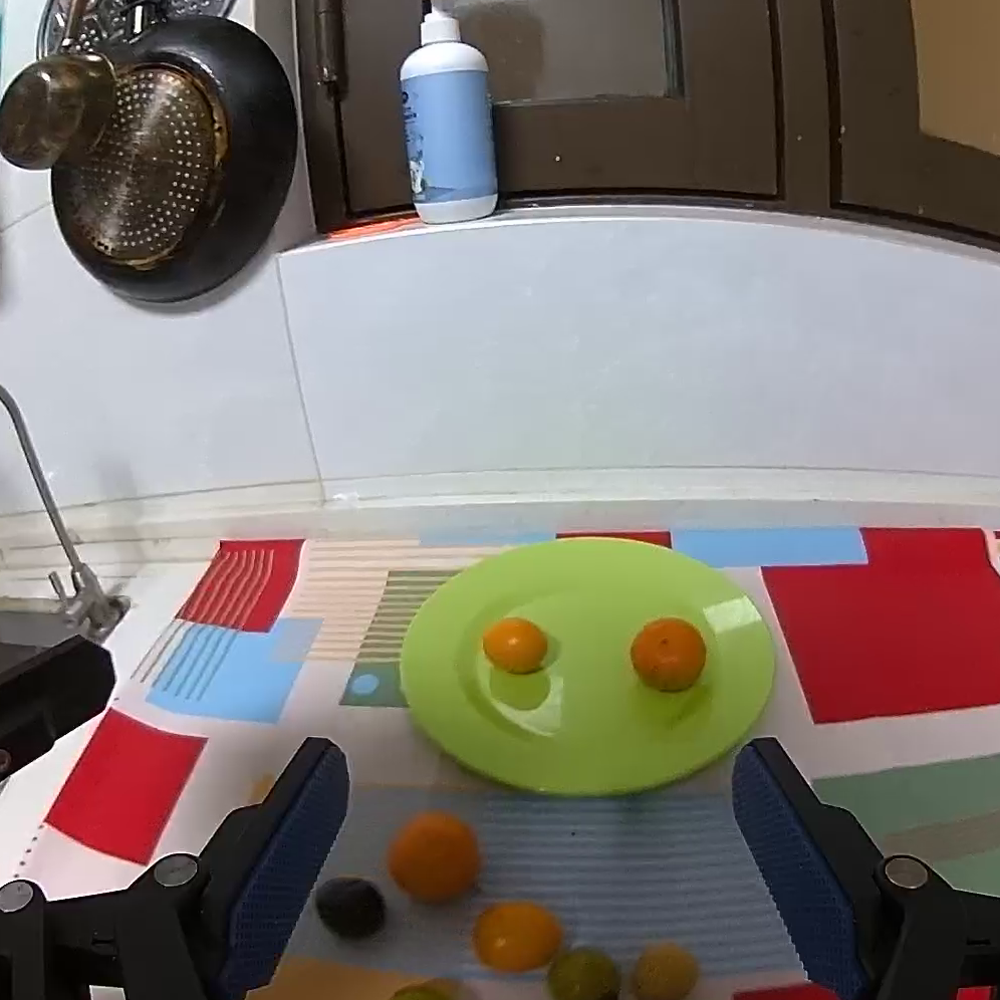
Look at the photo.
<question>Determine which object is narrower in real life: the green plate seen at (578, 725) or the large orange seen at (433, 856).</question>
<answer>large orange</answer>
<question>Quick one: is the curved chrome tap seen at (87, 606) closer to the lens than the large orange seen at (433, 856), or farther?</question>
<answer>farther</answer>
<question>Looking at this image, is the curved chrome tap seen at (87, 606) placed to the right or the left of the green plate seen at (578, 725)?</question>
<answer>left</answer>
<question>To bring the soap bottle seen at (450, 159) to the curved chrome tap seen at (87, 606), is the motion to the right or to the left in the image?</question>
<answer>left</answer>
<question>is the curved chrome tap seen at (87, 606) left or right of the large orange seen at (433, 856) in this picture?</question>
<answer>left</answer>
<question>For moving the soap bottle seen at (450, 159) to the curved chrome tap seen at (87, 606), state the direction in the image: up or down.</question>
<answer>down</answer>
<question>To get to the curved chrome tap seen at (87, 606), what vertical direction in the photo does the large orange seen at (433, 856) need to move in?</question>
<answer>up</answer>
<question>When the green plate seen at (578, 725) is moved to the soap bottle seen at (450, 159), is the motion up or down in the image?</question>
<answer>up</answer>
